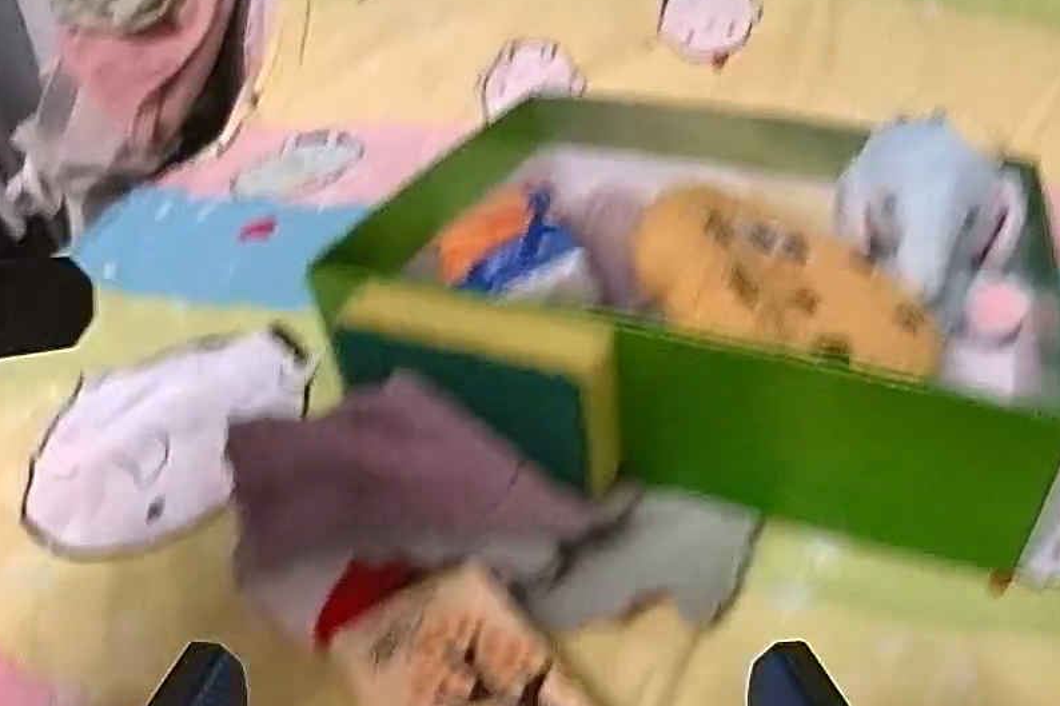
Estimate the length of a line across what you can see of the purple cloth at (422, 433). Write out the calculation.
True size ≈ 5.1 cm
Edges: (416, 376), (435, 535)
Size in pixels = √((435 − 416)² + (535 − 376)²) = 160 px
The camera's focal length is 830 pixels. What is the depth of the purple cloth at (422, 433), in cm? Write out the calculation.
Depth = focal length × true size ÷ size in pixels = 830 × 5.1 ÷ 160 = 26.5 cm
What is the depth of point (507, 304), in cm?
26.4
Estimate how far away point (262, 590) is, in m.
0.263
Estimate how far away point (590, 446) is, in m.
0.256
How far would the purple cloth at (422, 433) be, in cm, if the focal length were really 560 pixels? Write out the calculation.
Depth = focal length × true size ÷ size in pixels = 560 × 5.1 ÷ 160 = 17.9 cm
